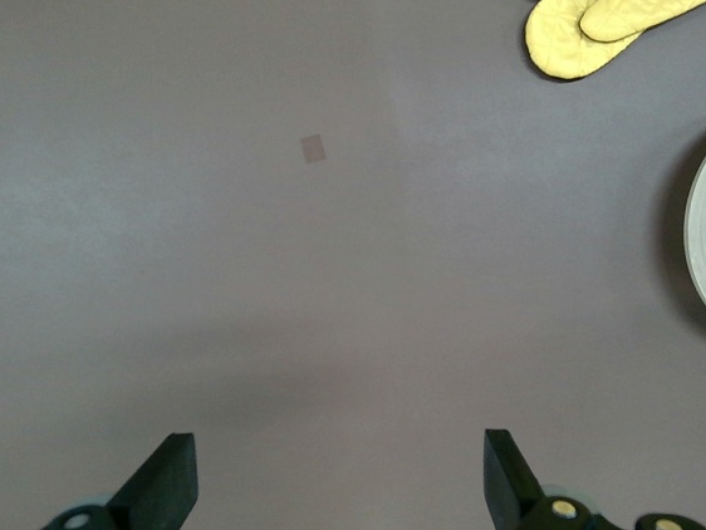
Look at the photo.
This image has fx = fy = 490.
the spot at (x=28, y=78) camera distance	57.8 centimeters
true distance the spot at (x=577, y=367) to the spot at (x=28, y=78)	73.4 centimeters
direct distance the spot at (x=537, y=392)–the spot at (x=471, y=332)	10.9 centimeters
the spot at (x=537, y=392) depth estimate	57.9 centimeters
direct distance the spot at (x=111, y=141)–the spot at (x=638, y=231)	63.0 centimeters
